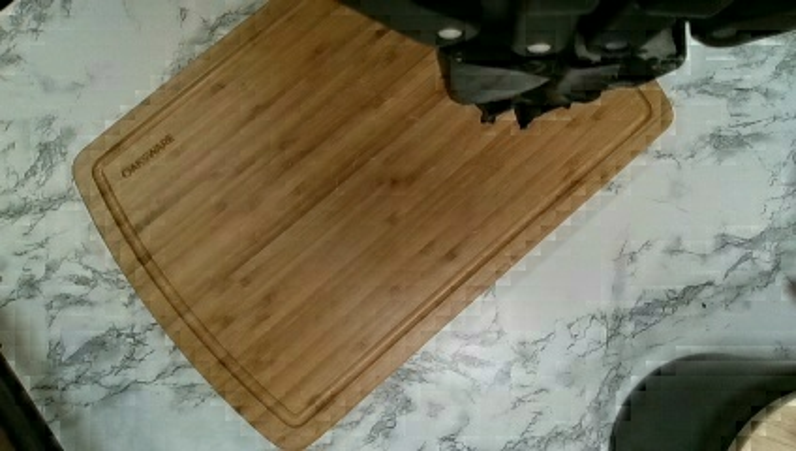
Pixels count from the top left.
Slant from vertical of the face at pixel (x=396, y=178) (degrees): 89
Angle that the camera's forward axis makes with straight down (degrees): 10
